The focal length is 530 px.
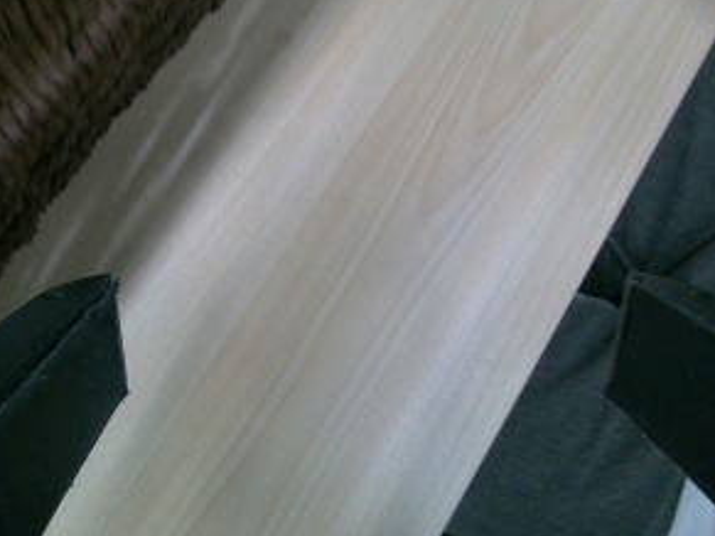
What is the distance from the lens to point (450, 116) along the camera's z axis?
8.10 inches

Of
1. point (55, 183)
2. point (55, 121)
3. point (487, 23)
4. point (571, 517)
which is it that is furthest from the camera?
point (571, 517)

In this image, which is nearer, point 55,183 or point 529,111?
point 55,183

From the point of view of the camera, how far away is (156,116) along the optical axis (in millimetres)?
172

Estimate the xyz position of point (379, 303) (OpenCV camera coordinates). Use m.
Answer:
(0.008, 0.013, 0.196)

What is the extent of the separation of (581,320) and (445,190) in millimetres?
188

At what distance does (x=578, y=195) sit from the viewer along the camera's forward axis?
223 millimetres

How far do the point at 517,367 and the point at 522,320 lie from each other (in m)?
0.018

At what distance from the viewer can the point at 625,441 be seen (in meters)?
0.312

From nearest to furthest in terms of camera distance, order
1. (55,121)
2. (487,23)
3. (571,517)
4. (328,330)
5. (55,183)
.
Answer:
(55,121), (55,183), (328,330), (487,23), (571,517)

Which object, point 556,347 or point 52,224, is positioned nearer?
point 52,224

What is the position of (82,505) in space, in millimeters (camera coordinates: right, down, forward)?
(-88, 76, 164)

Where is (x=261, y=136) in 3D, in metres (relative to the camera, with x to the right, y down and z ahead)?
(-0.034, -0.046, 0.183)

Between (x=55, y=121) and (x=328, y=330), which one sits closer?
(x=55, y=121)

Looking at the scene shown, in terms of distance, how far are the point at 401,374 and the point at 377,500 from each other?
0.150 ft

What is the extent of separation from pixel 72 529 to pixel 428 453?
124mm

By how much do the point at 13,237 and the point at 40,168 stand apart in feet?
0.085

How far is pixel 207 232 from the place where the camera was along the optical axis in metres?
0.177

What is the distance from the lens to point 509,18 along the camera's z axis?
0.214 m

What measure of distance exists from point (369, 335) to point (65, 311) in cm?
13.1

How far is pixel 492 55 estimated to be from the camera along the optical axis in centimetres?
21.2

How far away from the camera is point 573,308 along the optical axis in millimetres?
352

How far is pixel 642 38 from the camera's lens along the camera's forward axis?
0.770 feet
